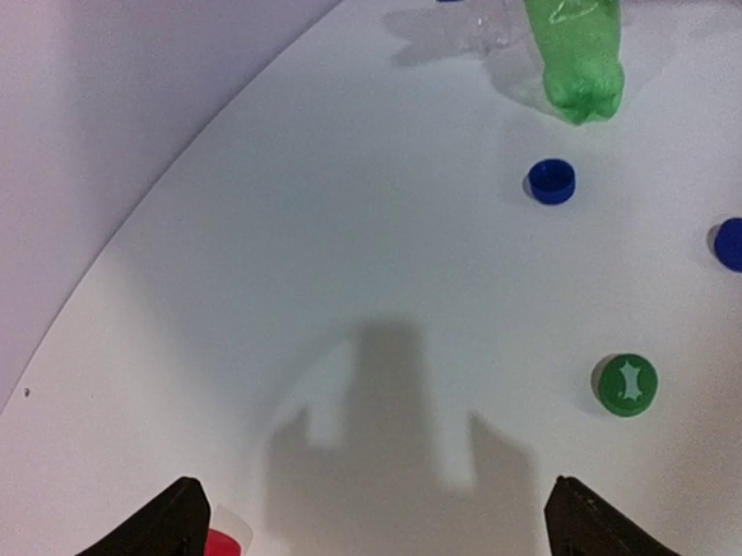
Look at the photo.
After a horizontal flip of this frame, like a selfie preview, where would the red cap at pixel [223, 552] appear: left or right? right
If this image loads line by line from the bottom up, which of the red cap at pixel [223, 552] or the green bottle at pixel [573, 17] appears on screen first? the red cap
In standard image coordinates, where y grows downward, which of the green cap at pixel [629, 383] or the red cap at pixel [223, 552] has the smaller y value? the green cap
With x increasing to the right across the image, is the x-coordinate of the red cap at pixel [223, 552] less than that of the green bottle at pixel [573, 17]? yes
